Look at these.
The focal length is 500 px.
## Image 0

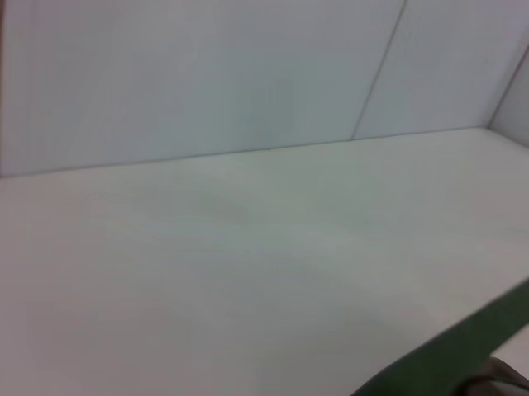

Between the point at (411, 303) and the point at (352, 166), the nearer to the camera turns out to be the point at (411, 303).
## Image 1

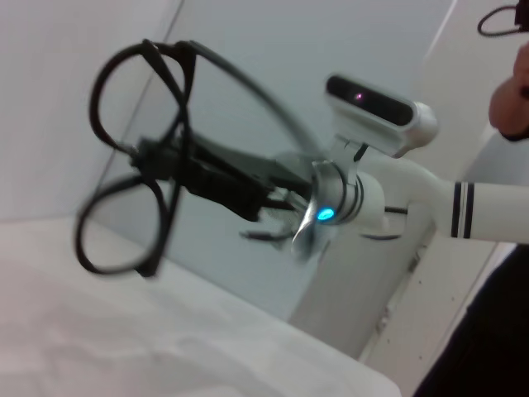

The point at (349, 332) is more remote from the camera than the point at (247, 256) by 90.7 centimetres.
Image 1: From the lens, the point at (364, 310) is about 171.4 centimetres away.
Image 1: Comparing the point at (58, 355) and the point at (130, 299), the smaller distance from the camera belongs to the point at (58, 355).
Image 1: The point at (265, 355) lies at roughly 64.2 centimetres from the camera.
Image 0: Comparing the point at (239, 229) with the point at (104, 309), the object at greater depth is the point at (239, 229).
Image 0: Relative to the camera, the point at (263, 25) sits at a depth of 40.4 centimetres.
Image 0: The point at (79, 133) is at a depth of 35.2 centimetres.
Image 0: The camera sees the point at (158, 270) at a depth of 29.8 centimetres.
